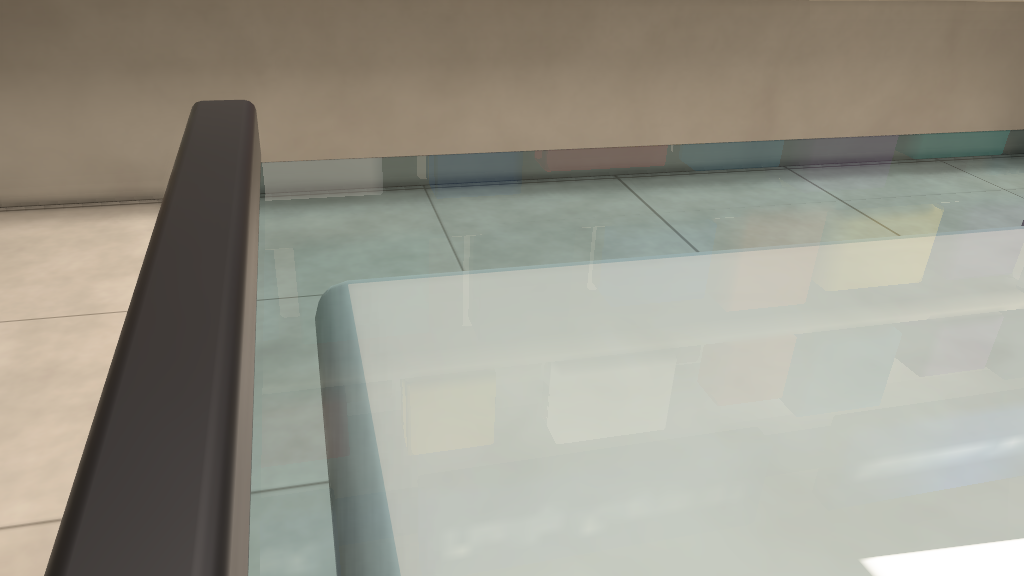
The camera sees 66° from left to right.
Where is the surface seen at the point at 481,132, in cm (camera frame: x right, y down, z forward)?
(-8.8, -44.8, 228.6)

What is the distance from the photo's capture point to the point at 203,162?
22.4 cm

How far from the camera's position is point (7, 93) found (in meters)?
1.926

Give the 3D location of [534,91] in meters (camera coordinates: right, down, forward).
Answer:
(0.064, -0.563, 2.270)

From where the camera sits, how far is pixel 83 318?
5.186 ft

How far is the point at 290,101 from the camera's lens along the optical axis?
2.107 m

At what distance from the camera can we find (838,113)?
2.572 meters

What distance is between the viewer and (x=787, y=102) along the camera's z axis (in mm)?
2503

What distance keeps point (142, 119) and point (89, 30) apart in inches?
9.28

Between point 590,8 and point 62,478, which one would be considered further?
point 590,8

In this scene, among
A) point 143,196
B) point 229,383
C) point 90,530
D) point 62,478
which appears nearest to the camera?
point 90,530

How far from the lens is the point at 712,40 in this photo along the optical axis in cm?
234.0

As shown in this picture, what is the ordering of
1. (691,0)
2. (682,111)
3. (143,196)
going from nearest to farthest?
(143,196) < (691,0) < (682,111)

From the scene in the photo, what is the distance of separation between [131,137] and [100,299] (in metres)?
0.585

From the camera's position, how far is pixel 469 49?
2167 millimetres

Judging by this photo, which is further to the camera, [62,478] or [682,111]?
[682,111]

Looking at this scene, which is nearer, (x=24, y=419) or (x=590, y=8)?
(x=24, y=419)

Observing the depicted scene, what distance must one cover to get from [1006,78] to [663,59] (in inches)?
50.33

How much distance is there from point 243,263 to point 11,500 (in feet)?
3.946

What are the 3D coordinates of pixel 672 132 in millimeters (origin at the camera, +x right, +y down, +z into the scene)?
(495, -480, 2447)

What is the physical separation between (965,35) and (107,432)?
2998mm

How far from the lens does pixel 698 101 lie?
2.421m

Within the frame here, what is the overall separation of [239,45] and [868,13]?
1.849 metres
